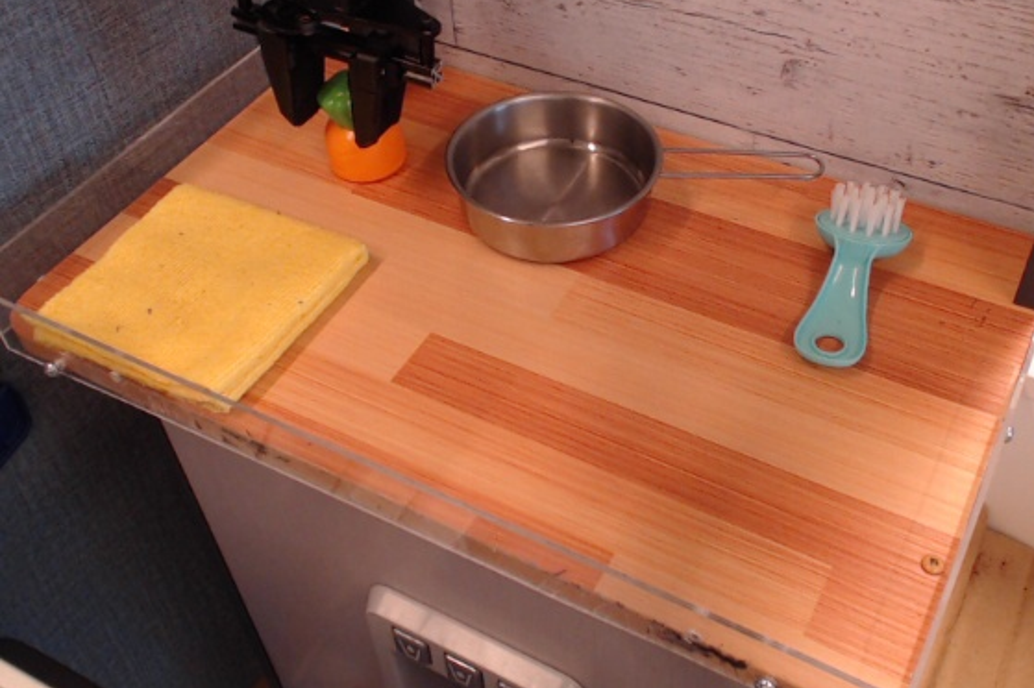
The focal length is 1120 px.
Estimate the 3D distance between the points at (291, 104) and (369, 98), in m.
0.05
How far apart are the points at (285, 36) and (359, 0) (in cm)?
4.0
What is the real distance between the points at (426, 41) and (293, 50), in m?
0.07
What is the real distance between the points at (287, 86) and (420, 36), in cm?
7.7
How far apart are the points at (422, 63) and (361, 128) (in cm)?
4.6
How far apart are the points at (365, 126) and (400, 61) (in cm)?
3.8
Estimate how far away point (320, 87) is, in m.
0.53
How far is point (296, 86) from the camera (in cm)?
51.0
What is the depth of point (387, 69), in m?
0.48
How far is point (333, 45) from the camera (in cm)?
48.9
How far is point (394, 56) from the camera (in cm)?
48.2
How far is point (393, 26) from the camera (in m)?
0.47
